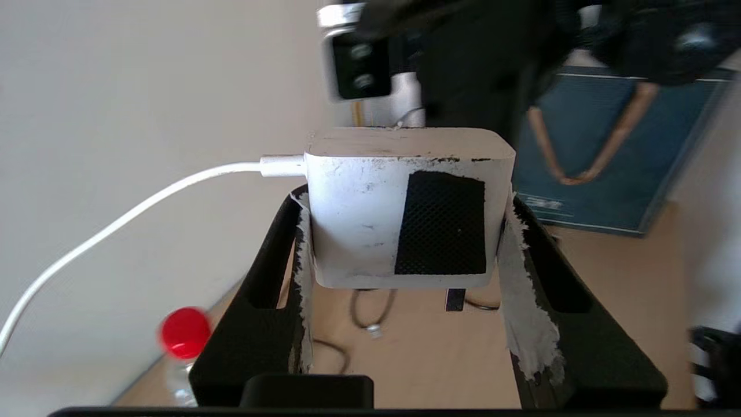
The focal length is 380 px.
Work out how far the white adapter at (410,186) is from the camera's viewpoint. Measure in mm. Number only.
109
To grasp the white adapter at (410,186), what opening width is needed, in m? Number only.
0.058
